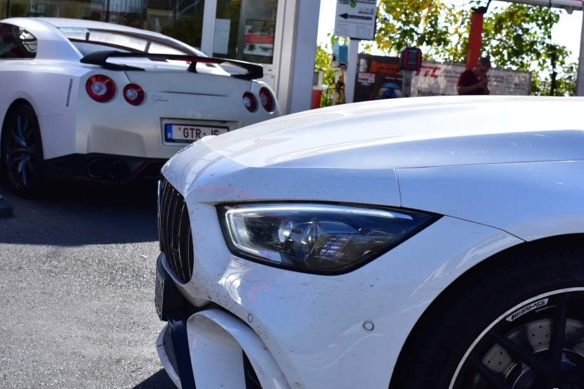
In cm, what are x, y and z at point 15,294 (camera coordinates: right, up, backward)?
(-124, -45, -367)

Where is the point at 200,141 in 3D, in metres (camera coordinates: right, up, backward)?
(-0.29, 0.17, -2.66)

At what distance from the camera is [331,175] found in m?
1.87

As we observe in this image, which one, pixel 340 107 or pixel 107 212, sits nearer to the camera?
pixel 340 107

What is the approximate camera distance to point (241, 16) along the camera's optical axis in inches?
511

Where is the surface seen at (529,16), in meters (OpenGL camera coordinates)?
(5.92, 4.44, -20.97)

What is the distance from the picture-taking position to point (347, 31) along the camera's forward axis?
11.4 metres

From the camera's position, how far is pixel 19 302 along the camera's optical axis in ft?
11.7

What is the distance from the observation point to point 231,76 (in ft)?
19.2

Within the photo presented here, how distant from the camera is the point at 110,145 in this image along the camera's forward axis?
5.43 m

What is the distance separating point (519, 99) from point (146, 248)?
2.81 metres

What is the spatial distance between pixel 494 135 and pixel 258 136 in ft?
2.44

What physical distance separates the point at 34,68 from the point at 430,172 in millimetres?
4706

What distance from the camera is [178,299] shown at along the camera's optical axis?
2205 millimetres

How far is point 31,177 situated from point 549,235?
476cm

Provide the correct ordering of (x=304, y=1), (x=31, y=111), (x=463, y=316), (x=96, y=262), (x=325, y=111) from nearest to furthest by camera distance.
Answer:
(x=463, y=316), (x=325, y=111), (x=96, y=262), (x=31, y=111), (x=304, y=1)

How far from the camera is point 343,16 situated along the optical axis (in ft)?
37.0

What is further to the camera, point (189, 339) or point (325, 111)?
point (325, 111)

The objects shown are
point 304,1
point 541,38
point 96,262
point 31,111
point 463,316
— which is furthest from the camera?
point 541,38

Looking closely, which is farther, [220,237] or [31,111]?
[31,111]

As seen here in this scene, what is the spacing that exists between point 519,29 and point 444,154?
2025cm

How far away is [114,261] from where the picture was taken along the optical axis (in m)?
4.46

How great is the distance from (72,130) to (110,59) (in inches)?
21.8
